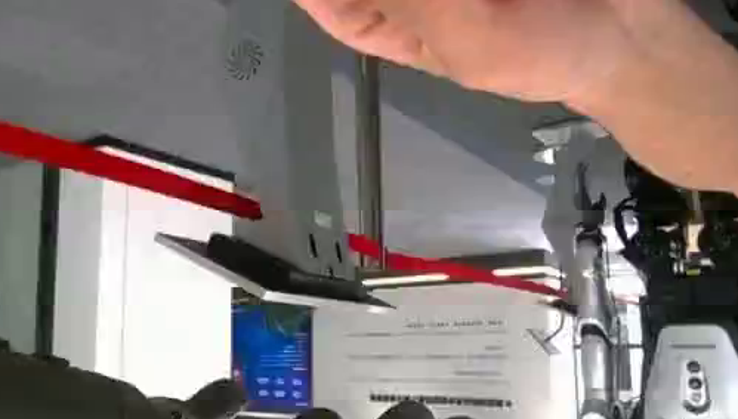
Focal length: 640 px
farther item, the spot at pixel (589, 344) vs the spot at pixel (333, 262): The spot at pixel (589, 344)
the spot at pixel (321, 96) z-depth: 1.51 m
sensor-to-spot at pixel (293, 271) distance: 1.28 m
